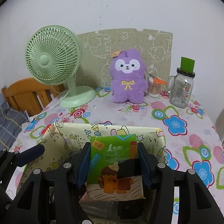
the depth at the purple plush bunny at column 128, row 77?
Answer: approx. 35.0 centimeters
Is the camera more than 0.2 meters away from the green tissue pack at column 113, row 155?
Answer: no
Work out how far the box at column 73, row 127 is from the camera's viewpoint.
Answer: approx. 17.2 centimeters
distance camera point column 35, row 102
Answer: approx. 66.4 centimeters
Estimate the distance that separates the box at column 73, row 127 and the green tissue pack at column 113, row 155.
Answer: approx. 10.1 centimeters
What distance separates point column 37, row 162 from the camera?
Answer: approx. 12.3 centimeters
